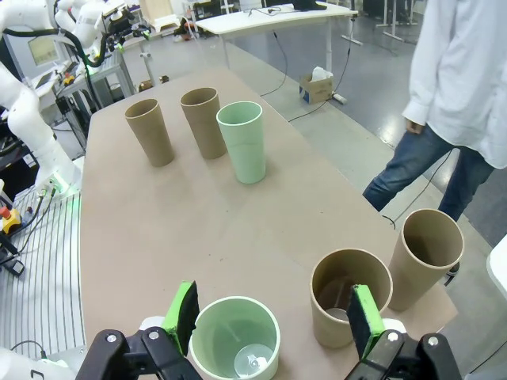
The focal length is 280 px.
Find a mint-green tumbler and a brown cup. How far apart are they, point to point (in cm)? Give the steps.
Mint-green tumbler: pixel (250, 154), depth ≈ 55.6 cm
Brown cup: pixel (214, 146), depth ≈ 67.0 cm
Gap across the image ≈ 9.6 cm
Depth gap = 67.0 − 55.6 = 11.4 cm
Straight-line distance = √(gap across the image² + depth gap²) = √(9.6² + 11.4²) = 14.9 cm
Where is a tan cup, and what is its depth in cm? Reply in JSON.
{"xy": [430, 245], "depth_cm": 33.8}
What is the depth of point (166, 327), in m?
0.095
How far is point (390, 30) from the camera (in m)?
4.098
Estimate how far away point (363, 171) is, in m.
1.841
